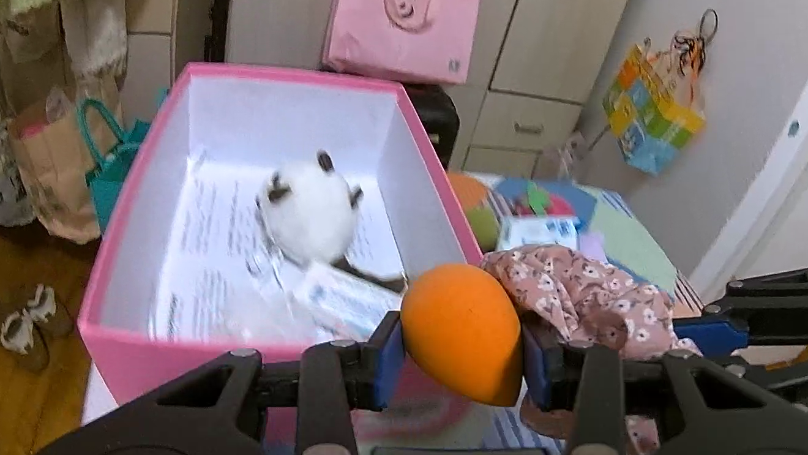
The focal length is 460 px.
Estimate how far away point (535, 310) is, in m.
0.138
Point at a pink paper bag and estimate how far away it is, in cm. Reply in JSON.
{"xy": [403, 22], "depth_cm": 93.3}
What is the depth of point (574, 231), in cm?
41.3
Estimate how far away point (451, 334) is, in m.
0.133
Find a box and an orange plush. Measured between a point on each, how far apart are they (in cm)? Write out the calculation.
Box: at (182, 235), depth: about 32.9 cm
Orange plush: at (460, 326), depth: about 13.3 cm
Offset across the image: about 22.9 cm
Depth offset = 32.9 - 13.3 = 19.6 cm
Distance = sqrt(offset across the image^2 + depth offset^2) = sqrt(22.9^2 + 19.6^2) = 30.1 cm
